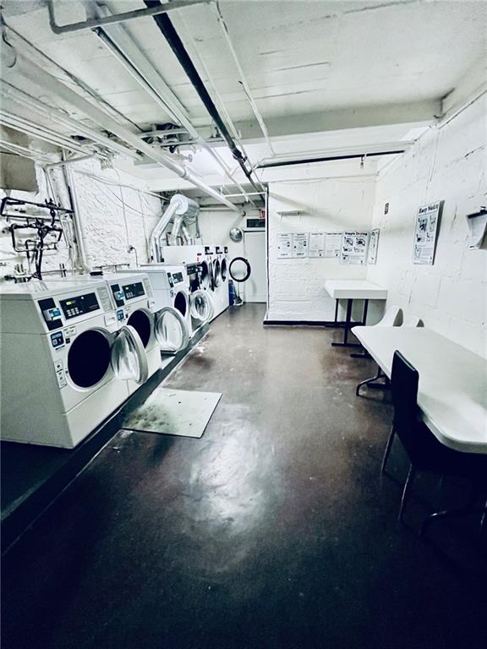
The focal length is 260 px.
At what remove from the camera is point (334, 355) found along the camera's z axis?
361cm

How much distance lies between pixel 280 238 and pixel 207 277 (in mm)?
1528

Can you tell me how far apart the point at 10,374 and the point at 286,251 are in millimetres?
4208

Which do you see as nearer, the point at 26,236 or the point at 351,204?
the point at 26,236

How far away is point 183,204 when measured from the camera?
5027mm

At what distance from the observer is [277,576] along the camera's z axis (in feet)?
3.92

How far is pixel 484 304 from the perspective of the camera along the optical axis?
1771 millimetres

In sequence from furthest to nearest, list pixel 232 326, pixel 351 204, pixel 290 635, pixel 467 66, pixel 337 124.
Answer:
pixel 232 326
pixel 351 204
pixel 337 124
pixel 467 66
pixel 290 635

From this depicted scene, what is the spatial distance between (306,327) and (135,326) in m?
3.29

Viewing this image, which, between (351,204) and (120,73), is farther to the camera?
(351,204)

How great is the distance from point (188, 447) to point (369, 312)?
3763 mm

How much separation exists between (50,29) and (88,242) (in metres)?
2.31

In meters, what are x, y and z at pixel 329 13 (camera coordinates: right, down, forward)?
(0.47, -1.72, 1.42)

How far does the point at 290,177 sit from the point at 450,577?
4917 mm

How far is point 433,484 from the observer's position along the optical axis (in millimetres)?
1637

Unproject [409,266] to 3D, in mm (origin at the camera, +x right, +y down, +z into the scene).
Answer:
(1888, -658, 2916)

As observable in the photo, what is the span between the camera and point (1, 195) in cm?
245

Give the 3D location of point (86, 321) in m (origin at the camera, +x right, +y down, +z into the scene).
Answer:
(-1.10, -0.02, 1.80)

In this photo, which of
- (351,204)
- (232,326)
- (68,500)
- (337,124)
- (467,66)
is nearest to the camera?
(68,500)

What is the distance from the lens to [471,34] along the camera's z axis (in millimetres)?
1573

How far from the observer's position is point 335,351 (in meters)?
3.72

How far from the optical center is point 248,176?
139 inches

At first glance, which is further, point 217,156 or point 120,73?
point 217,156
